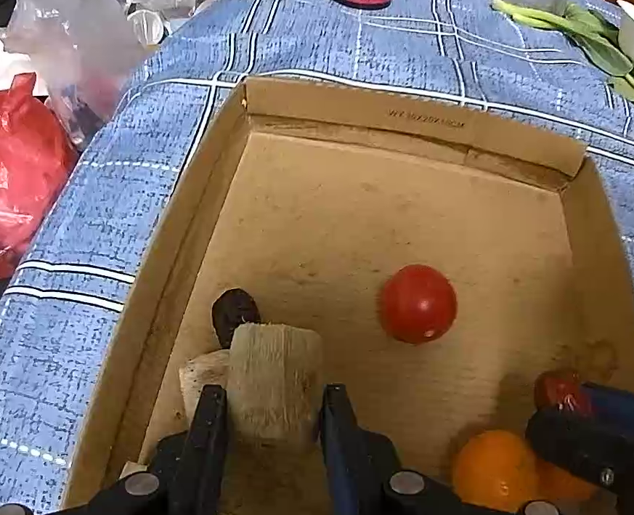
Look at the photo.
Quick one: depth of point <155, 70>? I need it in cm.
around 28.9 centimetres
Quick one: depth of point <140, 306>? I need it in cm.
around 15.4 centimetres
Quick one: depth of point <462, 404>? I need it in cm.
around 17.0 centimetres
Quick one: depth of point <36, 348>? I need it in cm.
around 16.4 centimetres
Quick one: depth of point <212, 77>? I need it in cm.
around 26.0 centimetres
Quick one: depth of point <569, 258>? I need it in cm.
around 22.0 centimetres
